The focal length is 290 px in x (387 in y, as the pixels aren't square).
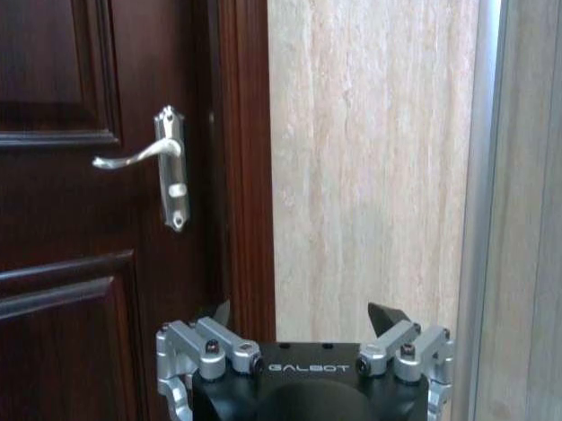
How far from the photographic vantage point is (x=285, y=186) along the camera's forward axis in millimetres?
442

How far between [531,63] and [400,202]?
33.4 cm

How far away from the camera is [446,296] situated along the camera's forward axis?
0.620 meters

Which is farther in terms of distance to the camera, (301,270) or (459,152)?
(459,152)

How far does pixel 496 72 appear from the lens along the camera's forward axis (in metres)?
0.591

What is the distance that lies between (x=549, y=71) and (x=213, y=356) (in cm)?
71.8

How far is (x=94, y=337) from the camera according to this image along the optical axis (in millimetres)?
453

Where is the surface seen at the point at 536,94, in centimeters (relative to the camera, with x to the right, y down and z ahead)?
(49.5, -16.9, 55.7)

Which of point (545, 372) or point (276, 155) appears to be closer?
point (276, 155)

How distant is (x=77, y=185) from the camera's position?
42.2cm

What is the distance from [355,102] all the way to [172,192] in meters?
0.314

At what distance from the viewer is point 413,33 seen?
51.0cm

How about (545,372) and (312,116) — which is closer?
(312,116)

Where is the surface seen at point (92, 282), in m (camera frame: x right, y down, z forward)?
(-0.288, 0.082, 0.444)

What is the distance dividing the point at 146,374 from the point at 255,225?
280mm

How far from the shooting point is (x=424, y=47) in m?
0.524

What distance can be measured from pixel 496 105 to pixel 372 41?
0.325m

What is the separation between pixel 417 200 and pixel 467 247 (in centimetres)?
18.9

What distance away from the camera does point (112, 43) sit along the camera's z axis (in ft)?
1.369

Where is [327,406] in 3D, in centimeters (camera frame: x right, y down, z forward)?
(1.7, 5.5, 10.8)

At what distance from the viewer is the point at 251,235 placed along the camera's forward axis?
0.418 m
